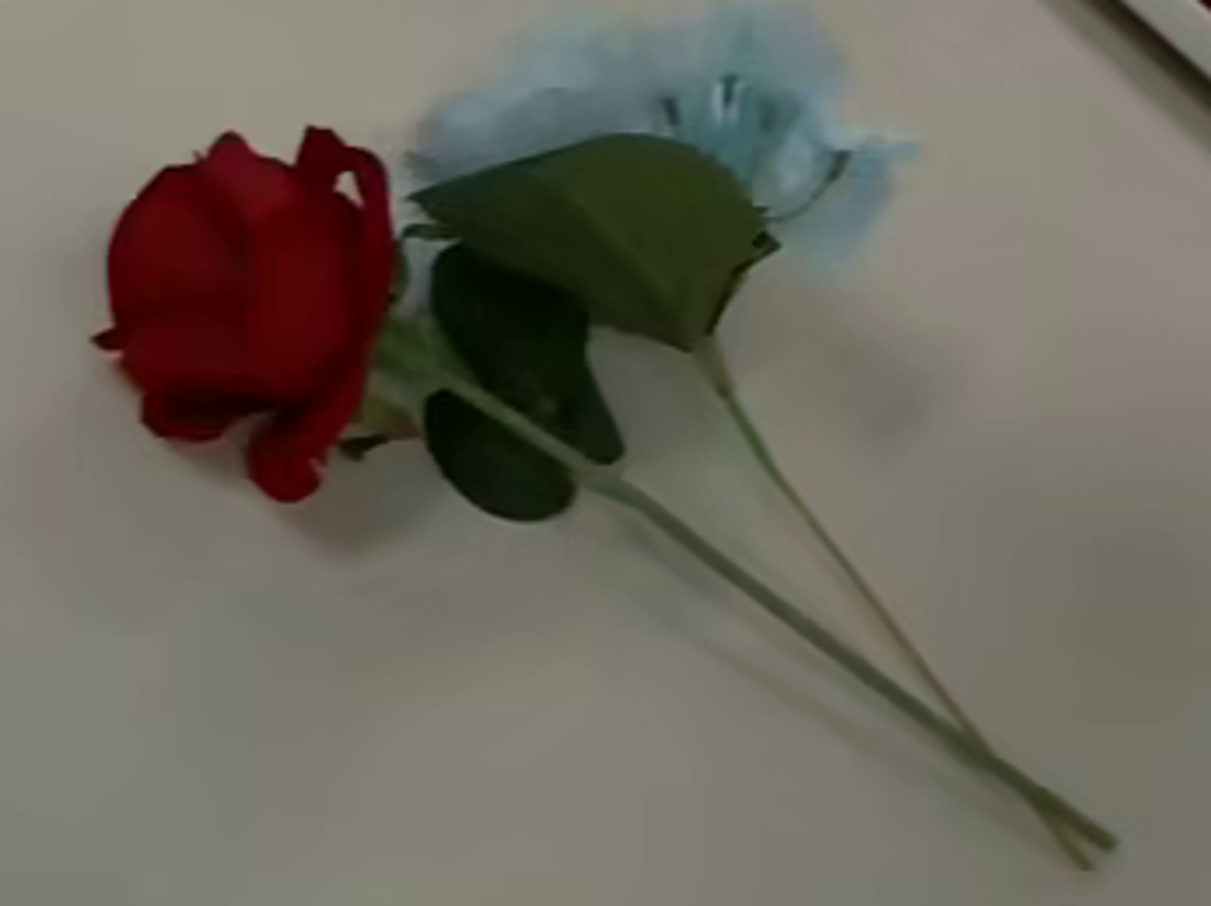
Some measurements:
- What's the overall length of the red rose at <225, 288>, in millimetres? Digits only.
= 89
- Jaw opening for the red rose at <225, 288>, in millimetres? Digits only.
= 63
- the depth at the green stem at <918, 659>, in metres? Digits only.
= 0.415
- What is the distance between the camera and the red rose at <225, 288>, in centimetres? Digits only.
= 32.4
